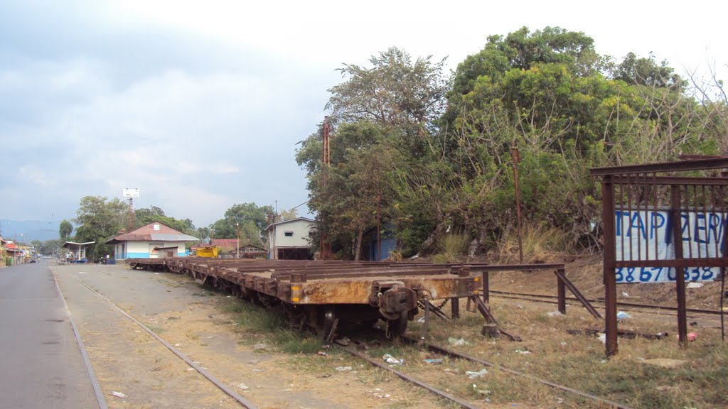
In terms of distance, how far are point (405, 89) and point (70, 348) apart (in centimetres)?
2603

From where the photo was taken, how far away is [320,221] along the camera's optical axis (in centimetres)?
3067

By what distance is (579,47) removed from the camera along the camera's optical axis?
28781mm

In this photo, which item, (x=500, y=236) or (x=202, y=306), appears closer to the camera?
(x=202, y=306)

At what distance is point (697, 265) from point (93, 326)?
9.83 metres

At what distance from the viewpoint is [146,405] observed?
17.5 ft

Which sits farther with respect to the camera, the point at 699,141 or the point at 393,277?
the point at 699,141

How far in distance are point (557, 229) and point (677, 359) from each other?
12.1 meters

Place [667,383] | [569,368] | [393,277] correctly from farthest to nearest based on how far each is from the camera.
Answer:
[393,277], [569,368], [667,383]

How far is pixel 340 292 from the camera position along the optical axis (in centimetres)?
704

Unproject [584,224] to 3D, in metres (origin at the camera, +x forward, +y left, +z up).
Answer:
(16.81, -6.47, -0.59)

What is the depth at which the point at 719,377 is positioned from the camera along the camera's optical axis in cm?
494

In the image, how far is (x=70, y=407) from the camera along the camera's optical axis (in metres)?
5.23

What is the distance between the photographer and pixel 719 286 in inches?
454

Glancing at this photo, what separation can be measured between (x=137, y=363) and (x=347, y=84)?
97.3ft

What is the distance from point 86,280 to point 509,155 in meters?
19.6

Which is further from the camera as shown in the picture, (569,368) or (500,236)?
(500,236)

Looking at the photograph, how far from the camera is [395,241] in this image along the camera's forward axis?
27.5 m

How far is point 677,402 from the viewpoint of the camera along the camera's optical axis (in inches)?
179

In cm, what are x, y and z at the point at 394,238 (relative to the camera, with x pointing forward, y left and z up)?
(2794, -147, -168)

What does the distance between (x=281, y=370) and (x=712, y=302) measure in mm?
8953

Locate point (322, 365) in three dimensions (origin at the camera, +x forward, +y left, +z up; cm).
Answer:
(685, 50, -192)

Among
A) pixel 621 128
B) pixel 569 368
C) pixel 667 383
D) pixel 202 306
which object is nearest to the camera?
pixel 667 383
